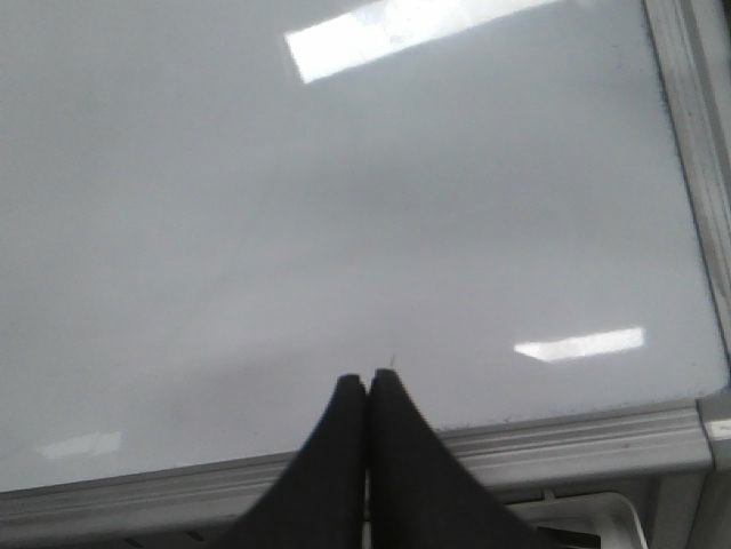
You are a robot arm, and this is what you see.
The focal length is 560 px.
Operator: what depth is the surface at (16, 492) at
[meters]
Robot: 0.206 m
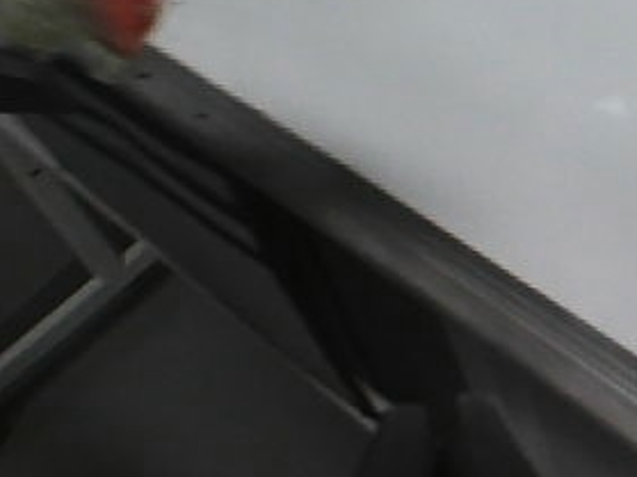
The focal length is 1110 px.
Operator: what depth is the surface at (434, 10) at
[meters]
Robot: 0.290 m
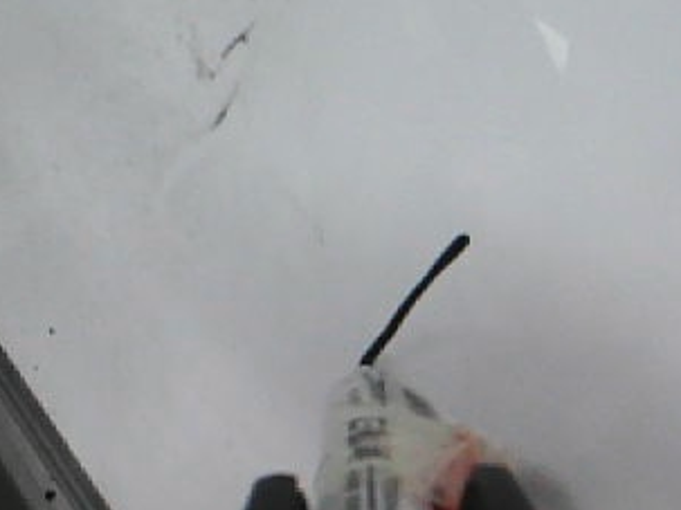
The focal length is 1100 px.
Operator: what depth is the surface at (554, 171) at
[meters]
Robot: 0.186 m
